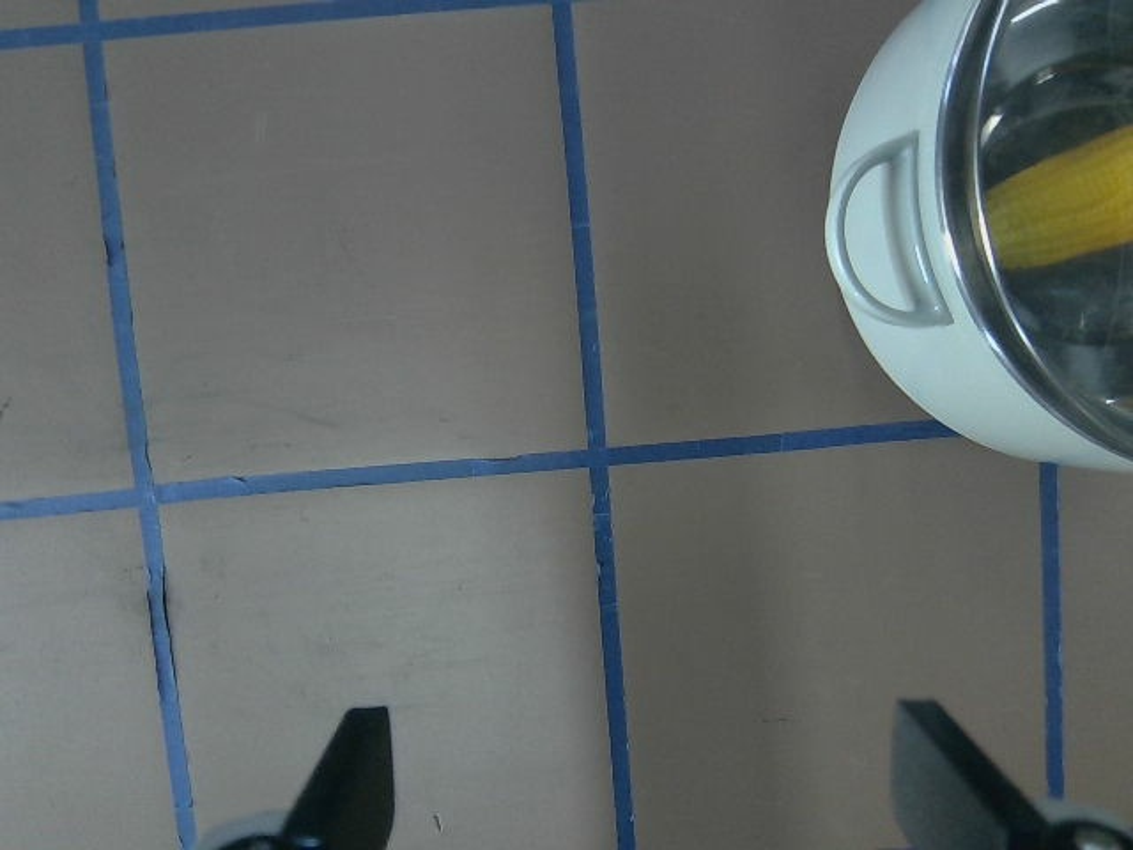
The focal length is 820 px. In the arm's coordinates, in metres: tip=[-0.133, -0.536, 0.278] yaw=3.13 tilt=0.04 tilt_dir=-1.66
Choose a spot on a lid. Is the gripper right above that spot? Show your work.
Lid: pixel (1059, 261)
Going straight down, the gripper lands at: (593, 501)
Error right in the image ~ 0.203 m
Error up in the image ~ 0.114 m
Image right, in the arm's axes = (cos(yaw), sin(yaw)) = (cos(3.13), sin(3.13)) = (-1.000, 0.012)
Image up, in the arm's axes = (-sin(yaw), cos(yaw)) = (-0.012, -1.000)
Move = error right * image right + error up * image up = 0.203 * (-1.000, 0.012) + 0.114 * (-0.012, -1.000) = (-0.204, -0.112) m
Goal = tip + move = (-0.133, -0.536) + (-0.204, -0.112) = (-0.337, -0.648) m
Distance to move = sqrt((-0.204)**2 + (-0.112)**2) = 0.233 m
Lined up (within 0.02 m)? 0.233 >= 0.02, so no
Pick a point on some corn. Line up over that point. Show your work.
Corn: pixel (1059, 211)
Going straight down, the gripper lands at: (593, 501)
Error right in the image ~ 0.193 m
Error up in the image ~ 0.133 m
Image right, in the arm's axes = (cos(yaw), sin(yaw)) = (cos(3.13), sin(3.13)) = (-1.000, 0.012)
Image up, in the arm's axes = (-sin(yaw), cos(yaw)) = (-0.012, -1.000)
Move = error right * image right + error up * image up = 0.193 * (-1.000, 0.012) + 0.133 * (-0.012, -1.000) = (-0.195, -0.131) m
Goal = tip + move = (-0.133, -0.536) + (-0.195, -0.131) = (-0.328, -0.667) m
Distance to move = sqrt((-0.195)**2 + (-0.131)**2) = 0.235 m
Lined up already (within 0.02 m)? 0.235 >= 0.02, so no
